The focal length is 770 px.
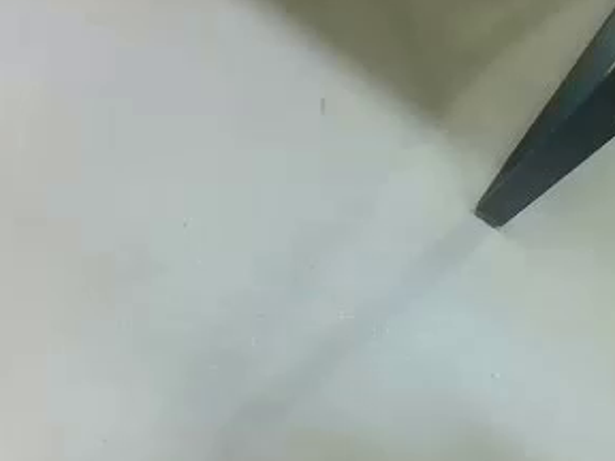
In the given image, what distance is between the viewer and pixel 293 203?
0.265 metres

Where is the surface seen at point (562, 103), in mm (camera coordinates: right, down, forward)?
(93, -48, 271)

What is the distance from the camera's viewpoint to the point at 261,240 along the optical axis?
262mm

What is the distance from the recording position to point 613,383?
255 mm

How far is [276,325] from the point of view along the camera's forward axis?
25.6cm

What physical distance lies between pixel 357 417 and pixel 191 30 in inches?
5.93

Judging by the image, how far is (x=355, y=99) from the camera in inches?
10.75

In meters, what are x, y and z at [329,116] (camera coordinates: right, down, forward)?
(0.008, -0.041, 0.272)

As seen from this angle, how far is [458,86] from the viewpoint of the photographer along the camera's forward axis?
0.276m

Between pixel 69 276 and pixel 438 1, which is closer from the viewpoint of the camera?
pixel 69 276

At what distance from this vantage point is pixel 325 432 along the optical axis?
0.250 m

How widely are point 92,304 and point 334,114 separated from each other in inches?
4.21

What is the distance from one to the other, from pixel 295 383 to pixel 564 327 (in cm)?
9.6

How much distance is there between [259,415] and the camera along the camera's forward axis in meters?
0.250

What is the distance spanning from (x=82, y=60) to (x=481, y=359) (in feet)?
0.590

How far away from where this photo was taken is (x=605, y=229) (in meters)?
0.266

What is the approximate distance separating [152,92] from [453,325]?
135 mm

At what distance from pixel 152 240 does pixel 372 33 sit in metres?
0.110

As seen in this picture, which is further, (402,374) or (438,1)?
(438,1)

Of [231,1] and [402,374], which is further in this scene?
[231,1]

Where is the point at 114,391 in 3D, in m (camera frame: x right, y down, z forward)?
(-0.066, 0.053, 0.251)
